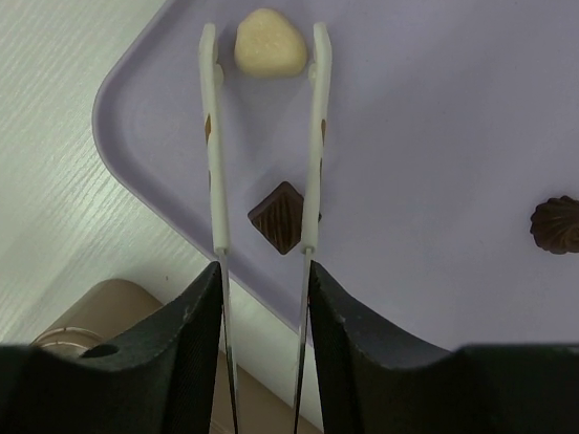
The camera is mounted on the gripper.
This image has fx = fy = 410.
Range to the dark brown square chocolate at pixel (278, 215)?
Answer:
7.6 inches.
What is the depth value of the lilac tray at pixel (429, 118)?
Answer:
7.9 inches.
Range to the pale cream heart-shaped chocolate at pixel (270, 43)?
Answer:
6.9 inches.
